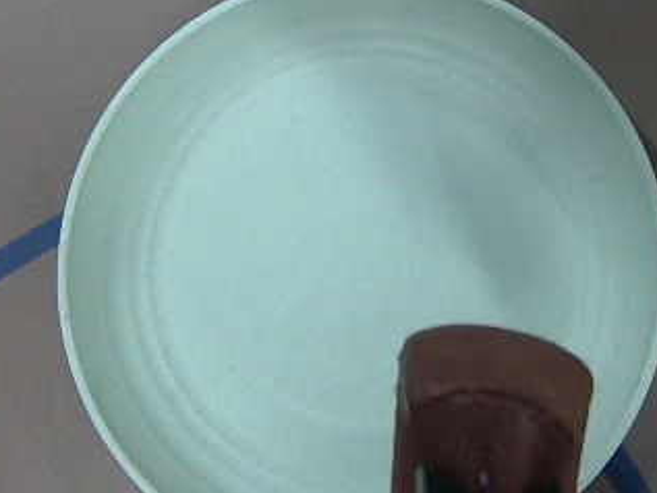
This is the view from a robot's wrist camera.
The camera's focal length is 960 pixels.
The surface at 295,481 lies at roughly 0.332 m from the camera.
The vector from the surface at 295,481 to the surface at 595,83 has a length of 0.166 m.
From the viewpoint of this photo, the surface at 11,117 is 0.354 m away.
The camera is separated from the surface at 334,359 by 0.335 m.
Seen from the camera, the surface at 595,83 lies at a depth of 0.301 m.
The surface at 38,388 has a depth from the camera of 0.352 m.
The real-world distance between the surface at 229,75 and the surface at 653,477 is approximately 0.200 m.
The distance between the lens and the surface at 229,75 is 0.332 m.
